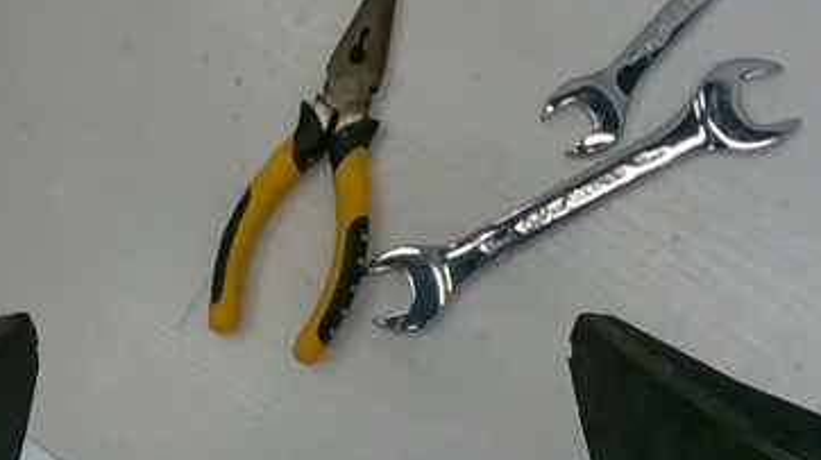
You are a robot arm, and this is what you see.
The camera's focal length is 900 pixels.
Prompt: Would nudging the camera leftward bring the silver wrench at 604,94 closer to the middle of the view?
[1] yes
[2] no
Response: [2]

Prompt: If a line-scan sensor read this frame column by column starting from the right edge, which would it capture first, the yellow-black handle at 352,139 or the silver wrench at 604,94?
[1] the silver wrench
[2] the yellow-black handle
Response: [1]

